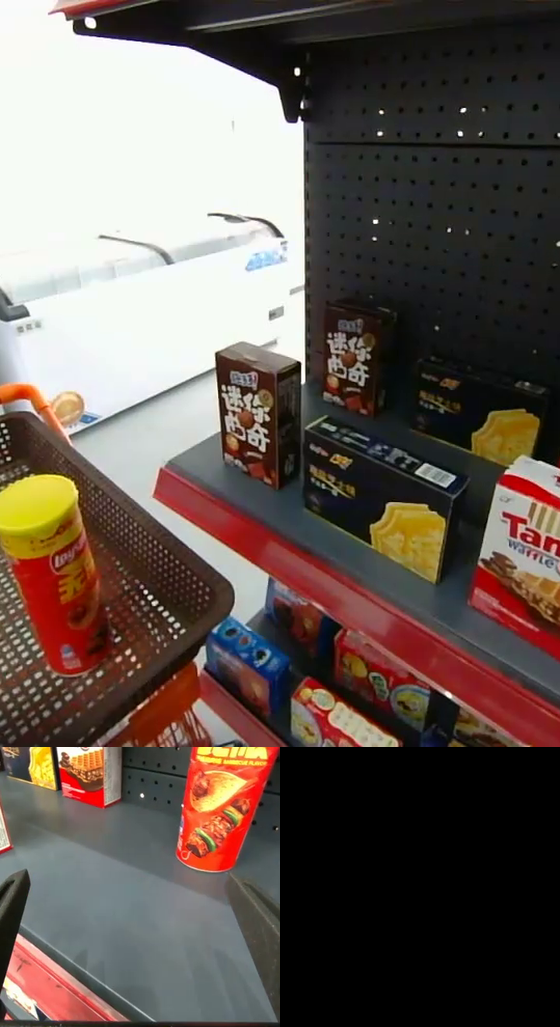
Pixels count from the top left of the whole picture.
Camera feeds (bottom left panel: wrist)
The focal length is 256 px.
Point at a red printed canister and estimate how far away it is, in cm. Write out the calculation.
Pixel: (221, 809)
Opposite edges: (183, 799), (255, 811)
Size in pixels = √((255 − 183)² + (811 − 799)²) = 73 px
Actual size ≈ 7.4 cm
Distance = focal length × actual size ÷ size in pixels = 256 × 7.4 ÷ 73 = 26.0 cm
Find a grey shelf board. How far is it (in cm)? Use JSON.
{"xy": [120, 933], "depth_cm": 23.7}
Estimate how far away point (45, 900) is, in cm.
27.1
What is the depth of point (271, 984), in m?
0.089
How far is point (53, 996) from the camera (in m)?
0.229
